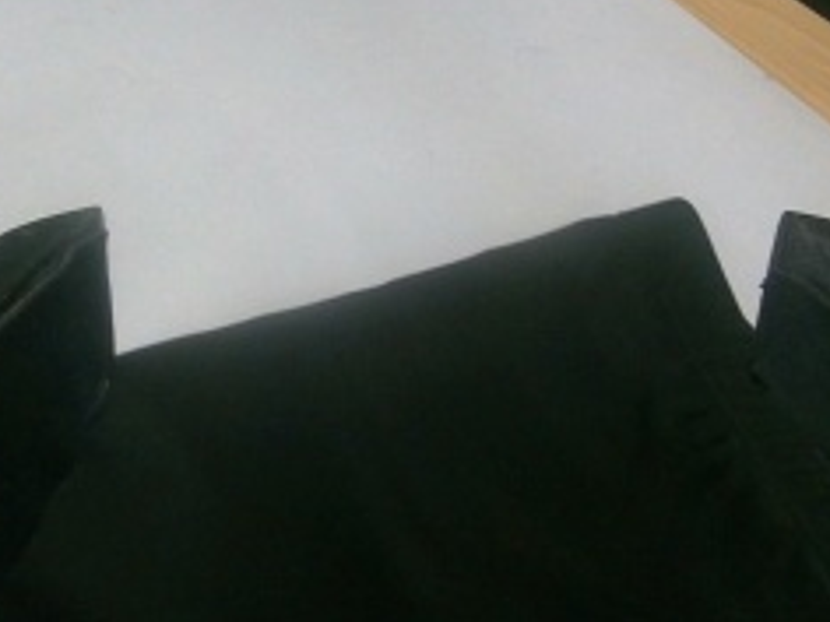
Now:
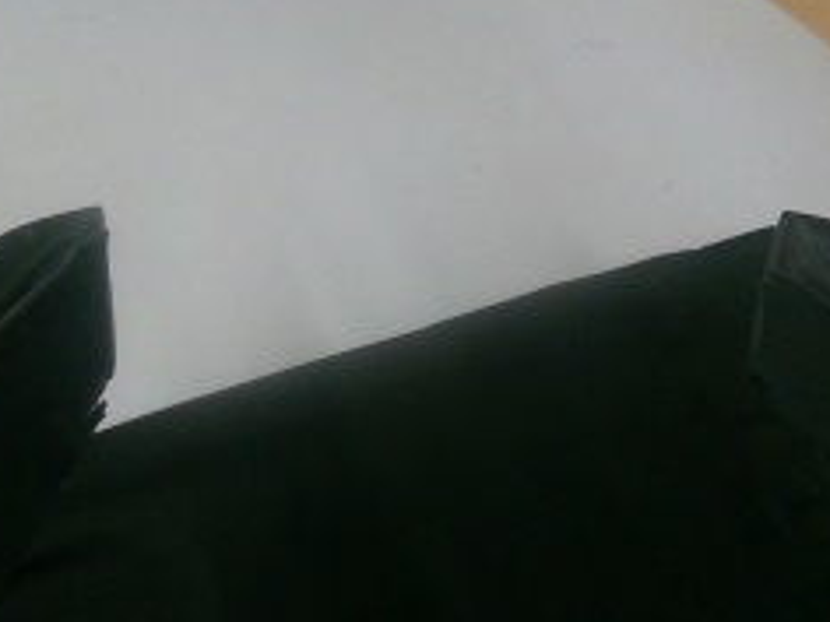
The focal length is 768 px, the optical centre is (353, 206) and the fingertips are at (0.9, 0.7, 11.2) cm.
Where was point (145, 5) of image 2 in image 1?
[136, 11]
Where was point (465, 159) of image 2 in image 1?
[417, 145]
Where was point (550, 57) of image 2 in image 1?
[495, 60]
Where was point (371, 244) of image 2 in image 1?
[330, 216]
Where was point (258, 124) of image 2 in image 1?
[237, 115]
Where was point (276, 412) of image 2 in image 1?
[247, 351]
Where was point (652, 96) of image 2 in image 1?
[583, 94]
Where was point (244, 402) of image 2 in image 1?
[221, 344]
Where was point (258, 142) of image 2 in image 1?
[236, 129]
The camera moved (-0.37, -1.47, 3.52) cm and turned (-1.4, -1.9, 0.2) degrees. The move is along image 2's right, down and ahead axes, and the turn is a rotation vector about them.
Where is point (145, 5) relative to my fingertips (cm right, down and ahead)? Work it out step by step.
In image 1: (136, 11)
Lens distortion: small, but the parallax is too slight for a reliable depth
Depth by eye: about 32.0 cm
Right of the camera = (x - centre x) * depth / focal length = (145 - 353) * 32.0 / 768 = -8.7 cm
Down from the camera = (y - centre y) * depth / focal length = (5 - 206) * 32.0 / 768 = -8.4 cm
From the fingertips = (right, down, depth) - fingertips = (-8.7, -8.4, 32.0) - (0.9, 0.7, 11.2) = (-9.6, -9.1, 20.8) cm
Between the fingers? no
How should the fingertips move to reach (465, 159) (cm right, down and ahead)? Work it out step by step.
In image 1: (417, 145)
Lens distortion: small
With the camera's turn undone = (417, 145) rotated by (1.4, 1.9, -0.2) degrees = (443, 126)
Shift in y = 126 - 159 = -33 px
Pixels from centre = 126 - 206 = -80 px
Depth = (focal length * move down - pixels from centre * move ahead) / shift = (768 * (-1.47) - (-80) * 3.52) / (-33) = (-1128.96 - (-281.6)) / (-33) = -847.36 / (-33) = 25.7 cm
Right of the camera = (x - centre x) * depth / focal length = (465 - 353) * 25.7 / 768 = 3.7 cm
Down from the camera = (y - centre y) * depth / focal length = (159 - 206) * 25.7 / 768 = -1.6 cm
From the fingertips = (right, down, depth) - fingertips = (3.7, -1.6, 25.7) - (0.9, 0.7, 11.2) = (2.8, -2.3, 14.5) cm
Between the fingers? no
